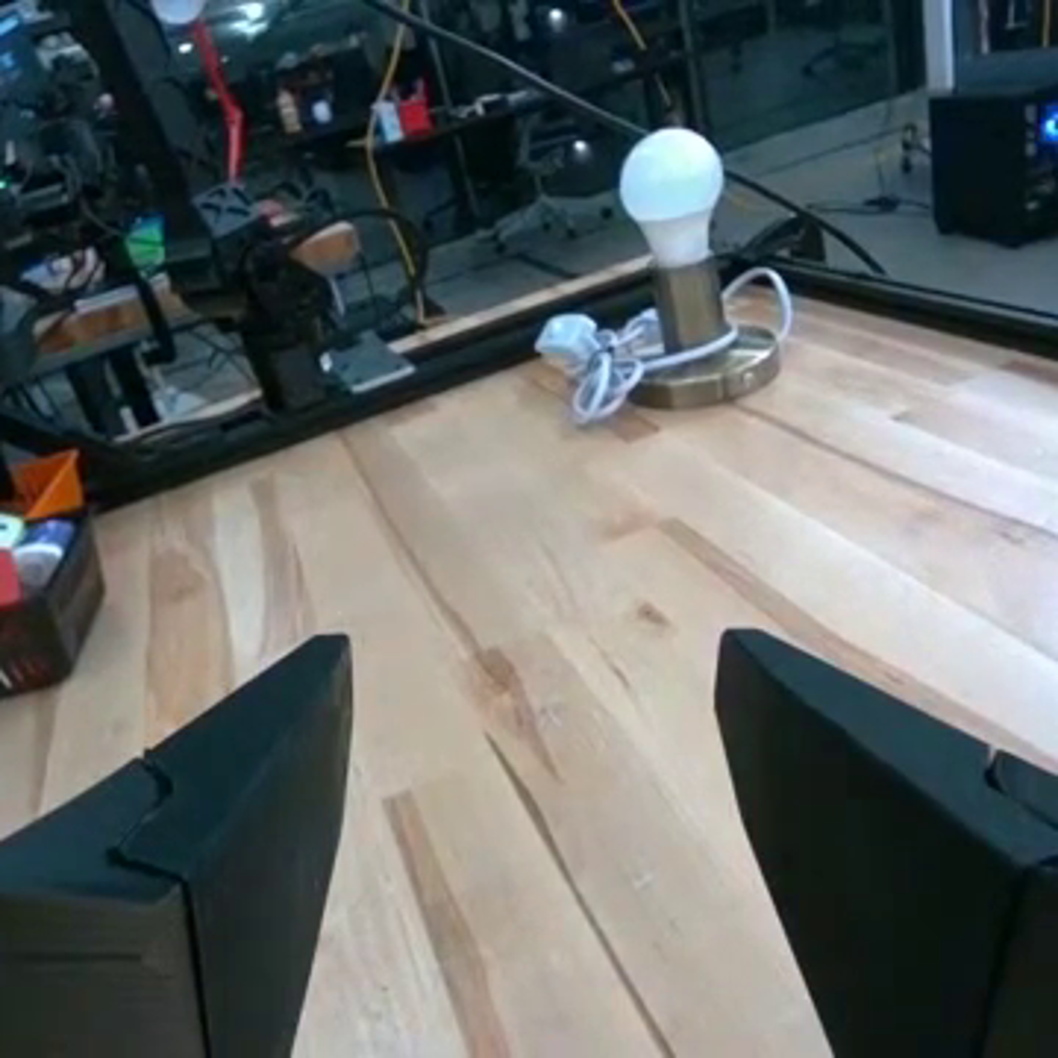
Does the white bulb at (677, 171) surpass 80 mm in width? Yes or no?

no

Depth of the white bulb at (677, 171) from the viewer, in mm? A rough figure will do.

~574 mm

